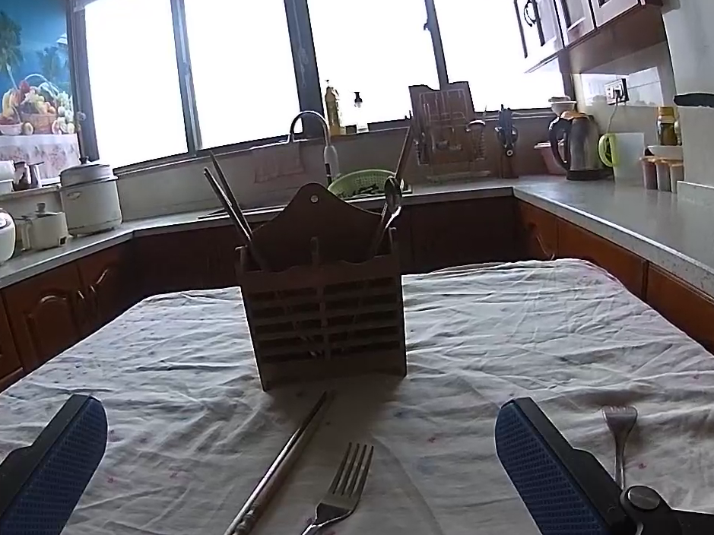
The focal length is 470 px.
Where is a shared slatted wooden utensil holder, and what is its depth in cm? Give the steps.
Location: (324, 308)
Edges: (311, 184), (329, 377)
Size in pixels = √((329 − 311)² + (377 − 184)²) = 194 px
Physical size ≈ 19.1 cm
Distance from the camera = focal length × physical size ÷ size in pixels = 470 × 19.1 ÷ 194 = 46.3 cm
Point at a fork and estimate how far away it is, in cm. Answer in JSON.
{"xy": [341, 500], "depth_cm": 26.7}
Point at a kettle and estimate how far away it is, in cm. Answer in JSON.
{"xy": [573, 133], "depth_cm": 138.8}
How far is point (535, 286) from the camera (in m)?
0.592
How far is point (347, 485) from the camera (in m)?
0.280
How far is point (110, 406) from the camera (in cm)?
43.2
